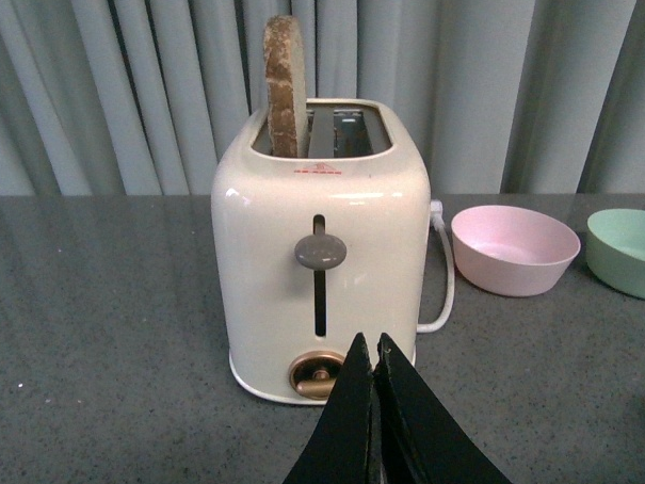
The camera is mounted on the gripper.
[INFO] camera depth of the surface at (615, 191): 60 centimetres
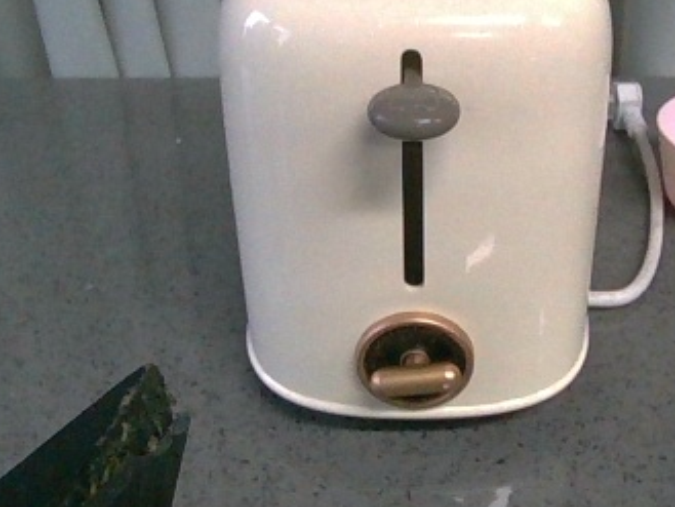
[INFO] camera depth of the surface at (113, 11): 60 centimetres
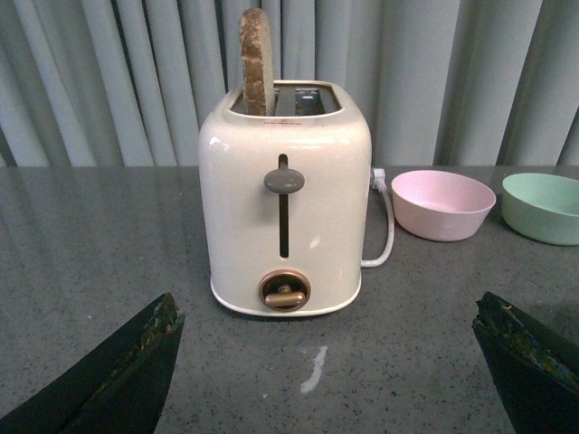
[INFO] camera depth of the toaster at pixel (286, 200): 23 centimetres
